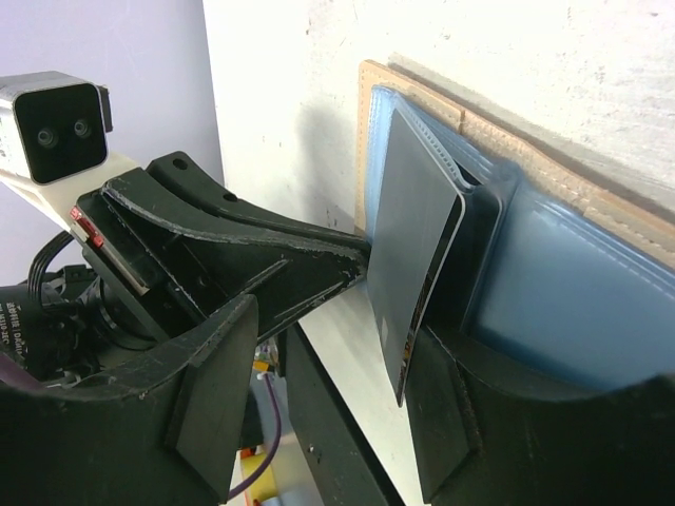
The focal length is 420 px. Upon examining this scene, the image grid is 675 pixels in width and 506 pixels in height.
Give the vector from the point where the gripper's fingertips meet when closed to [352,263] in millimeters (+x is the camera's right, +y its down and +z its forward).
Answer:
(10, -14, 28)

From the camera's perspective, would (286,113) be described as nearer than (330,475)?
Yes

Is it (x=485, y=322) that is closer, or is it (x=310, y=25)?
(x=485, y=322)

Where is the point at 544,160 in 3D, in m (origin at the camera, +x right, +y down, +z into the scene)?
(0.048, -0.021, 0.095)

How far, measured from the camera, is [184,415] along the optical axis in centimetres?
7.5

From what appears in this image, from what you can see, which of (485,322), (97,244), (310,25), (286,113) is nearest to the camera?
(485,322)

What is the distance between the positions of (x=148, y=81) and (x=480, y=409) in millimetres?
685

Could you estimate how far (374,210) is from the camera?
16.8 cm

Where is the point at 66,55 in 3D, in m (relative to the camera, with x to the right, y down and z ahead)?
(-0.368, -0.269, 0.563)

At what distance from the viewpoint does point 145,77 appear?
61.0cm

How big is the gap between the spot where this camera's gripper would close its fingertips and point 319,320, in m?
0.149

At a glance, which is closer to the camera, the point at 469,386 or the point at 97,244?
the point at 469,386

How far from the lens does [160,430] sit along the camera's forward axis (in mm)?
65

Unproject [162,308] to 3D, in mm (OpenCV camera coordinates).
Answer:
(-83, 27, 199)

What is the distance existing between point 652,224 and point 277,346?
1.223 ft

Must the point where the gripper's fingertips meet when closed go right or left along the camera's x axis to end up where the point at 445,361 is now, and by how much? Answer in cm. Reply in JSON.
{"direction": "right", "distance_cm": 2.6}

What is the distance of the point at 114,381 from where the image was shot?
7.1 centimetres

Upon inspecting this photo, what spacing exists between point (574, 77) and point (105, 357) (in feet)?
0.864

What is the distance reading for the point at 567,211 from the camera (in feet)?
0.289

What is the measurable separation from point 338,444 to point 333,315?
106 mm

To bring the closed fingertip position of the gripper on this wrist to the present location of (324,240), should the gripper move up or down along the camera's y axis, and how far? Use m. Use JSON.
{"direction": "up", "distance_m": 0.023}

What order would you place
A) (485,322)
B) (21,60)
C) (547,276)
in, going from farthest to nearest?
1. (21,60)
2. (485,322)
3. (547,276)

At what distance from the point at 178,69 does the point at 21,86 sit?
0.503m

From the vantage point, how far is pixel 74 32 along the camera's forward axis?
556mm

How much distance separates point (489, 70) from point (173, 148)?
0.646 meters

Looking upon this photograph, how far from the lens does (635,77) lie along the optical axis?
75mm

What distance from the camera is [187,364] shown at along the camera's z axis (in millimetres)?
82
